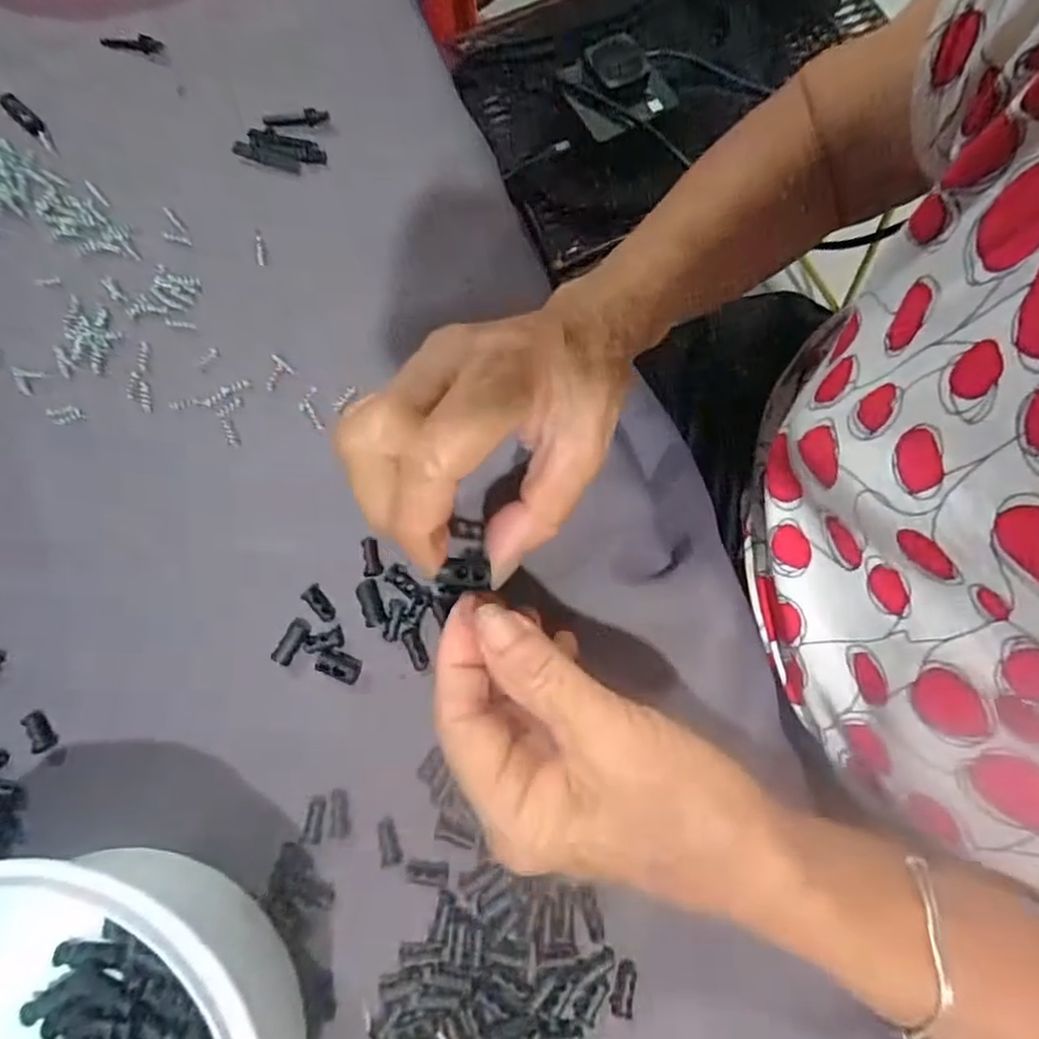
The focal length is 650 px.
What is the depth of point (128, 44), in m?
0.353
